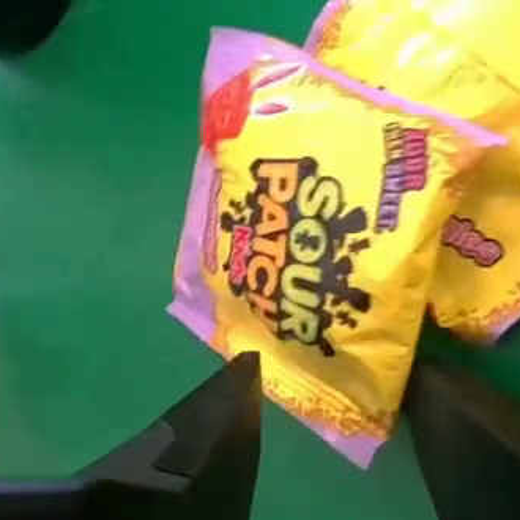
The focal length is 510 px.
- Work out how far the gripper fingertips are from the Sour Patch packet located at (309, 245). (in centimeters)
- ~2.8 cm
